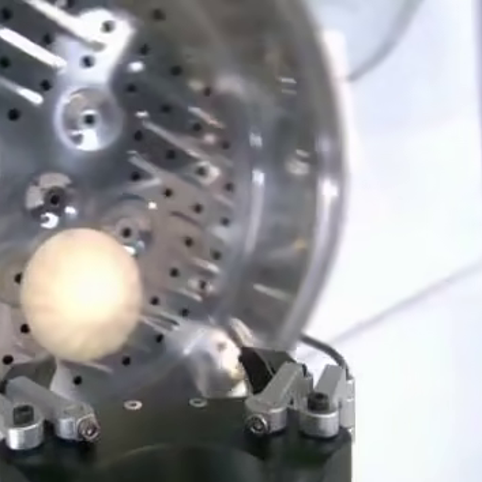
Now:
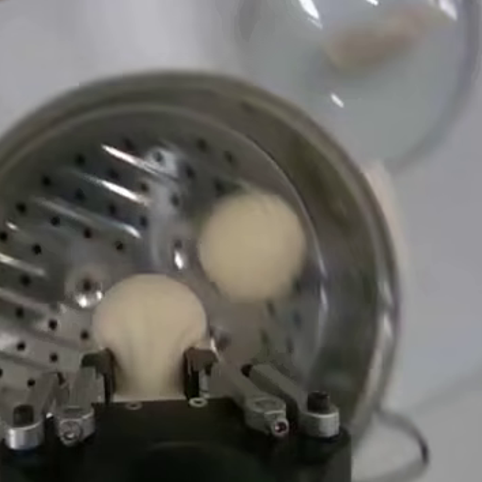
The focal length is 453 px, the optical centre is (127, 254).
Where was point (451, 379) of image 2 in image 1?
[381, 311]
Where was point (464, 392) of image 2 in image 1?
[392, 325]
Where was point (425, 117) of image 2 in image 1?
[388, 26]
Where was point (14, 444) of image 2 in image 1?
on the gripper
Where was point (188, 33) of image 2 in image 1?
out of view
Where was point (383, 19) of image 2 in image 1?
out of view
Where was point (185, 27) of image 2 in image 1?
out of view
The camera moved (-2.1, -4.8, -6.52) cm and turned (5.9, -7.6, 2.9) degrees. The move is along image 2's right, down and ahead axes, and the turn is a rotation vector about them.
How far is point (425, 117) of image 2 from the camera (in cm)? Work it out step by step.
Same point in image 1: (388, 26)
Lens distortion: small
Without the rotation = (388, 26) rotated by (-5.9, 7.6, -2.9) degrees = (448, 50)
Parallax in y = 50 − 117 = -67 px
Pixels from centre = 50 − 254 = -204 px
Depth = (focal length × move down − pixels from centre × move ahead) / parallax = (453 × (-4.8) − (-204) × (-6.52)) / (-67) = (-2174.4 − 1330.08) / (-67) = -3504.48 / (-67) = 52.3 cm
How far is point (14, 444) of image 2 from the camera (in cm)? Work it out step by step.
Same point in image 1: it moves with the camera, so can't triangulate
Estimated depth ≈ 13.8 cm
